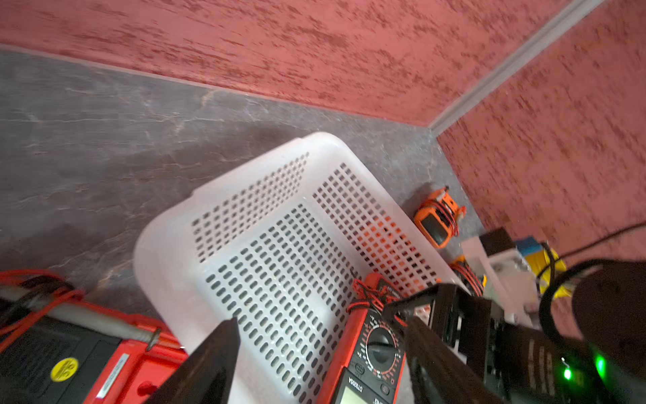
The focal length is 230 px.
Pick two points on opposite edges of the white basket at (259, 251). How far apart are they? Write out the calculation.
True size ~ 26.4 cm
Edges: (186, 349), (383, 188)
Apparent size = sqrt((383 - 186)**2 + (349 - 188)**2) = 254 px
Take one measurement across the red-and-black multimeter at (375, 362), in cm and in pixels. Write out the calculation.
True size ~ 8.8 cm
Edges: (335, 352), (402, 369)
Apparent size = sqrt((402 - 335)**2 + (369 - 352)**2) = 69 px
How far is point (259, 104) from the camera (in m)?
0.423
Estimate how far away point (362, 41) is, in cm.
43.4
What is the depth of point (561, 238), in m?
0.569
